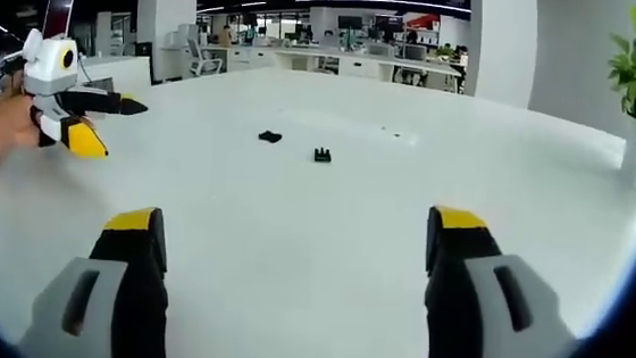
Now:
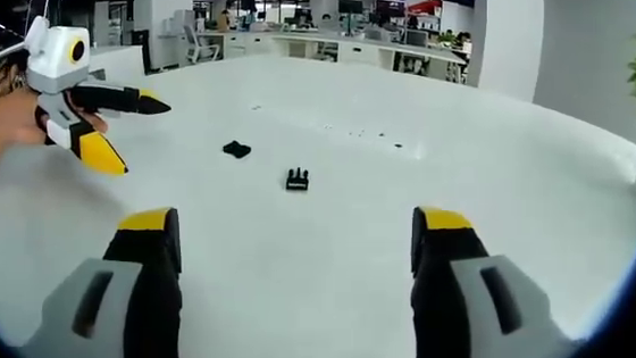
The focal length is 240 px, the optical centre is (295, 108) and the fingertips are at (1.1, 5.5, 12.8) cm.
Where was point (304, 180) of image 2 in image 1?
[327, 158]
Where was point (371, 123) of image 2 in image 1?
[377, 125]
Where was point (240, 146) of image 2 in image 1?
[271, 136]
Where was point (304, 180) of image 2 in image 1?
[327, 158]
